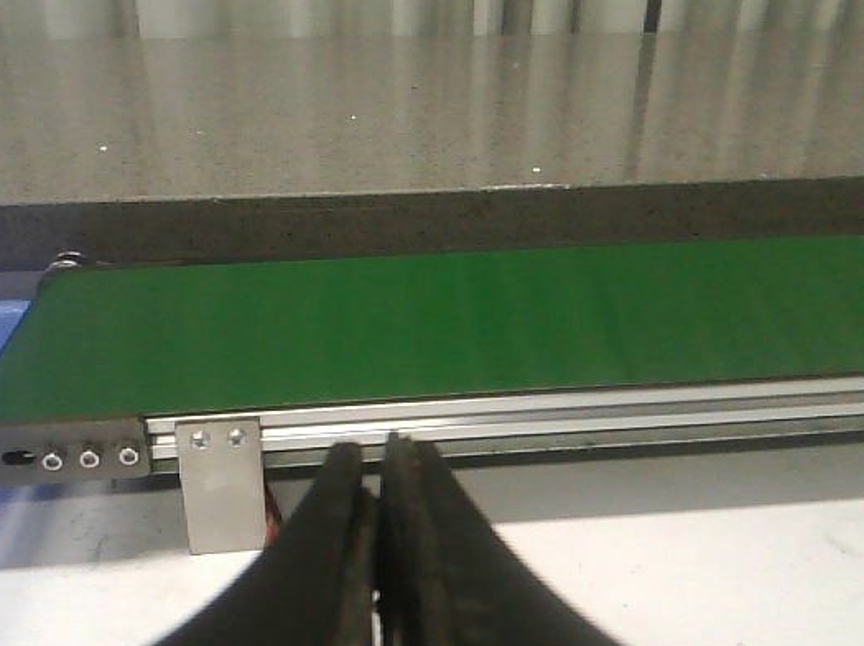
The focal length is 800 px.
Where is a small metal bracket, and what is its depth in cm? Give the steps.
Position in the image: (222, 484)
Opposite edges: (182, 488), (264, 481)
Span in pixels = √((264 - 182)² + (488 - 481)²) = 82 px
True span ≈ 3.4 cm
Distance = focal length × true span / span in pixels = 800 × 3.4 / 82 = 33.2 cm
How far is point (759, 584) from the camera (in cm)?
33.8
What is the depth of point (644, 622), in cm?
32.1
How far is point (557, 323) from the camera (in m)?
0.39
